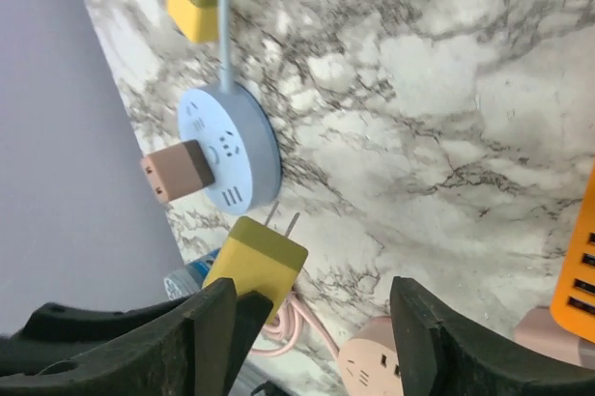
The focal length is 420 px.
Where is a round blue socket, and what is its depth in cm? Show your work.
Location: (220, 118)
Edges: (205, 87), (259, 206)
Size in pixels = √((259 - 205)² + (206 - 87)²) = 131 px
Real size ≈ 9.8 cm
Depth = focal length · real size / size in pixels = 420 · 9.8 / 131 = 31.4 cm
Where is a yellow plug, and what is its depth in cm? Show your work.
Location: (260, 258)
Edges: (226, 240), (296, 276)
Size in pixels = √((296 - 226)² + (276 - 240)²) = 79 px
Real size ≈ 4.0 cm
Depth = focal length · real size / size in pixels = 420 · 4.0 / 79 = 21.3 cm
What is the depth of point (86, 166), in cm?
54.6
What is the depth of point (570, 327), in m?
0.18
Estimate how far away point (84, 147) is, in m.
0.54
